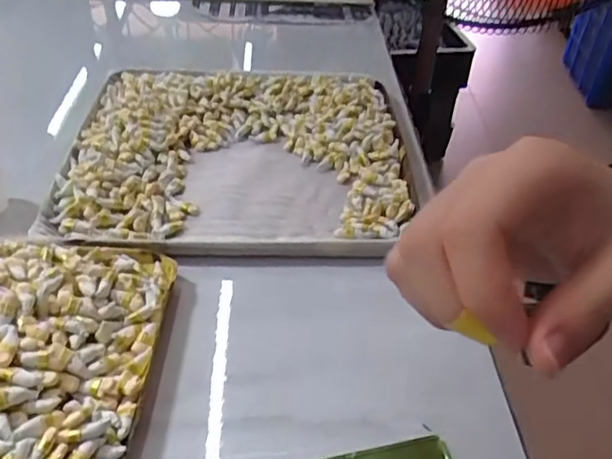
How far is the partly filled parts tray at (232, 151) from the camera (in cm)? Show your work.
Opposite edges: (53, 181), (433, 186)
Real size: about 27.5 cm
Size in pixels = sqrt((433 - 53)^2 + (186 - 181)^2) = 380 px
Focal length: about 580 px
Depth = focal length * real size / size in pixels = 580 * 27.5 / 380 = 42.0 cm
